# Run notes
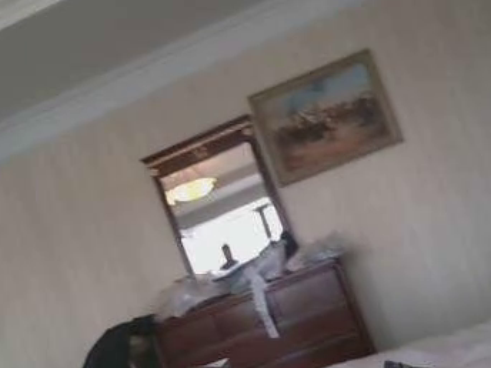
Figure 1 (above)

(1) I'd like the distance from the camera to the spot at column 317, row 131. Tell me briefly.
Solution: Looks like 3.56 m.
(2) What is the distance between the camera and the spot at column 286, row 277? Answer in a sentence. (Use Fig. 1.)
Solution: It's about 3.03 m away.
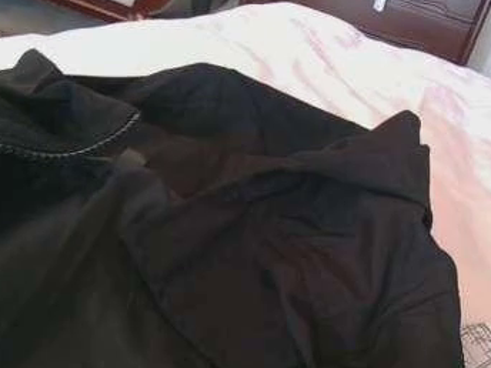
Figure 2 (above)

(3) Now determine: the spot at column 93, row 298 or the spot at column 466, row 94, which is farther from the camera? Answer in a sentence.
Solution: It would be the spot at column 466, row 94.
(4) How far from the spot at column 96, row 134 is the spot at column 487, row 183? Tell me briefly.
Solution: Straight line: 0.42 m.
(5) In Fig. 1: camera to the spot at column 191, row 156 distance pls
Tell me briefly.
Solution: Close to 3.66 m.
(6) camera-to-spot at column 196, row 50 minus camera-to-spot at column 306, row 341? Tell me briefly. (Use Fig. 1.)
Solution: About 0.81 m.
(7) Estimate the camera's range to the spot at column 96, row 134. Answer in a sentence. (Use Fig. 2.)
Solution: The spot at column 96, row 134 sits about 0.31 m away.
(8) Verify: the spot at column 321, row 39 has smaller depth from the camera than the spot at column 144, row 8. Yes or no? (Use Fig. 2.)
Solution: Yes.
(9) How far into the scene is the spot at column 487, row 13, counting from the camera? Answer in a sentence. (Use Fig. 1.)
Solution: The spot at column 487, row 13 sits about 3.43 m away.
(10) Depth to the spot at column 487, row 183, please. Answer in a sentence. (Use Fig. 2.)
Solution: I'd say 0.56 m.
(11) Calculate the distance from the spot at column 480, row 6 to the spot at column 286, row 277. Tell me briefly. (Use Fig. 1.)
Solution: Close to 2.04 m.
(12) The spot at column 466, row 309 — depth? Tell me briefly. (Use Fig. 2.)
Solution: Depth: 0.34 m.
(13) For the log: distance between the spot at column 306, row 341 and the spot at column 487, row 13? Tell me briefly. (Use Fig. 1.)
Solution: Approximately 2.26 m.
